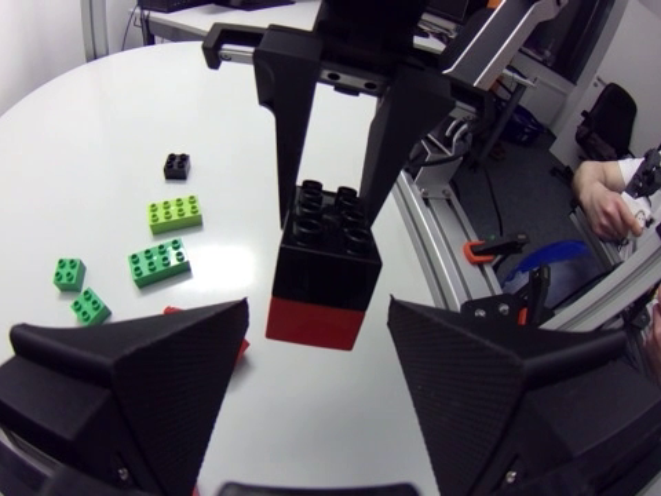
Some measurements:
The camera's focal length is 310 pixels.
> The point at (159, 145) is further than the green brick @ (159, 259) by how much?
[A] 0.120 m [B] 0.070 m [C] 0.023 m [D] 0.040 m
A
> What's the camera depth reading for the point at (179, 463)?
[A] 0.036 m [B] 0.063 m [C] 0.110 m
B
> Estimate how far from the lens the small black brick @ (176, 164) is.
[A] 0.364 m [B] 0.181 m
A
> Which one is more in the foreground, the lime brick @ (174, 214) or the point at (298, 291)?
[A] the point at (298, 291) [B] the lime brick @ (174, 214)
A
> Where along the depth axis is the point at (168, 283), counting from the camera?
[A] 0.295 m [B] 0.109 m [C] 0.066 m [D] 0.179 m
A
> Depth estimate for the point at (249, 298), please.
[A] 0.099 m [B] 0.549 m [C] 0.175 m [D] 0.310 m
D
